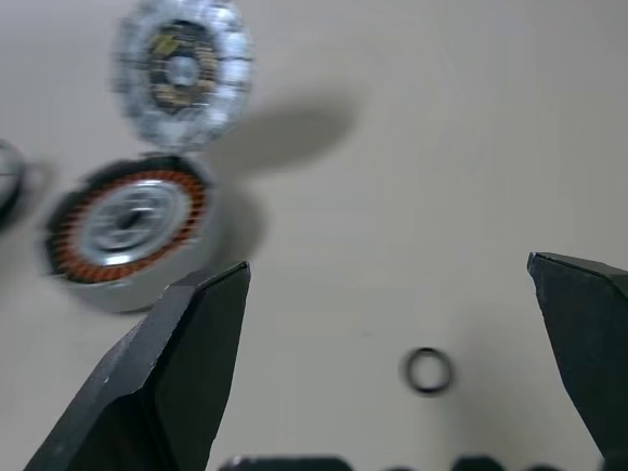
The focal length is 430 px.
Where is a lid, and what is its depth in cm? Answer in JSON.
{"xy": [185, 43], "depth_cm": 24.2}
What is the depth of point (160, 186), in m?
0.238
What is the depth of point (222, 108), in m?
0.235
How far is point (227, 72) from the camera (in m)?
0.238
